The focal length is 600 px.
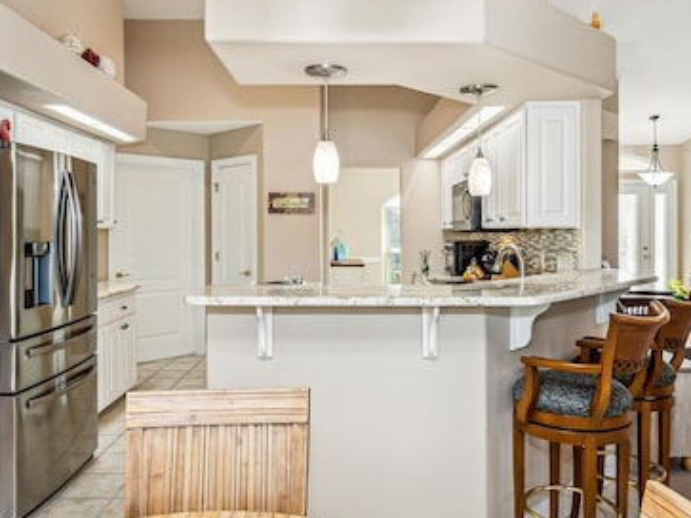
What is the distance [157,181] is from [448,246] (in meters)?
3.18

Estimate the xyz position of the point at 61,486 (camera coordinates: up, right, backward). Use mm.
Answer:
(-1180, -1478, -3207)

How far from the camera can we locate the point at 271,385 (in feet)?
8.11

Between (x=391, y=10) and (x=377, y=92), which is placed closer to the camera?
(x=391, y=10)

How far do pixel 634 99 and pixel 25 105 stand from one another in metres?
6.94

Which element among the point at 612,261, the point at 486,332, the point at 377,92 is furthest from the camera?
the point at 377,92

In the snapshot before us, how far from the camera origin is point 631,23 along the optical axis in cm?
544

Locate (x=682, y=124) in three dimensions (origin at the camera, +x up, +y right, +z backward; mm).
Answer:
(2016, 5039, -8973)

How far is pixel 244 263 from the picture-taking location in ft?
20.3

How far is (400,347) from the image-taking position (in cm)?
250

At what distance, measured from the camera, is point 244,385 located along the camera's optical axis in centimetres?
248

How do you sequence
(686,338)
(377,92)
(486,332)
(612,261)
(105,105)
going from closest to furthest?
(486,332) < (686,338) < (105,105) < (612,261) < (377,92)

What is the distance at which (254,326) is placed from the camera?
97.4 inches

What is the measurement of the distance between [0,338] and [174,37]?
3.83 metres

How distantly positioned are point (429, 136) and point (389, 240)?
4242mm

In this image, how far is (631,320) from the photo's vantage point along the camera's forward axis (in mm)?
2173

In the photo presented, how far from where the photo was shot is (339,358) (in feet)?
8.22

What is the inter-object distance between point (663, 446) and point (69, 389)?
2.97 meters

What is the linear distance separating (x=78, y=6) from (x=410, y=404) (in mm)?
3603

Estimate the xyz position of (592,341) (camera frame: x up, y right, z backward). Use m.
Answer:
(-0.39, 1.17, -2.88)

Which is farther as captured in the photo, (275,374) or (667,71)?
(667,71)

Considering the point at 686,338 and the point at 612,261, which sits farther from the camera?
the point at 612,261

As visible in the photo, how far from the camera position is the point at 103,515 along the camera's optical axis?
2948 mm
